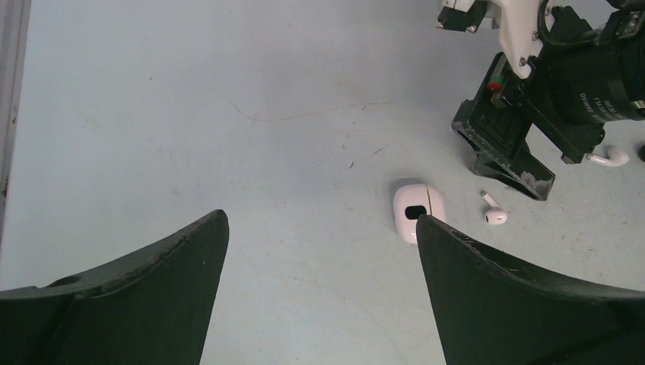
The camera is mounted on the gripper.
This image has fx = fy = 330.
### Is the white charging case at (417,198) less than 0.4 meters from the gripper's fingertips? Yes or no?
Yes

